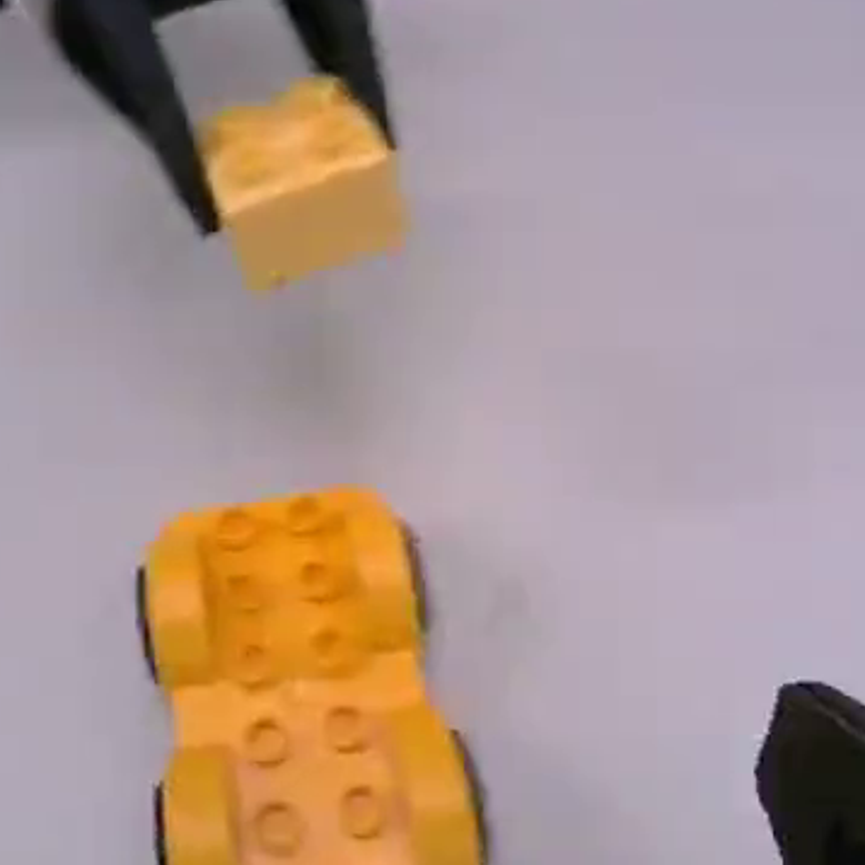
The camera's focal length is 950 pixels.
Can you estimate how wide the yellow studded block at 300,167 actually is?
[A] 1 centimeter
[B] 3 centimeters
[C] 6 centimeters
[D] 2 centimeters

B

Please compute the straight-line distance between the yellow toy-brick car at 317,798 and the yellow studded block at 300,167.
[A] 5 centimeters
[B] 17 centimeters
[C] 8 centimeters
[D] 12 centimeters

D

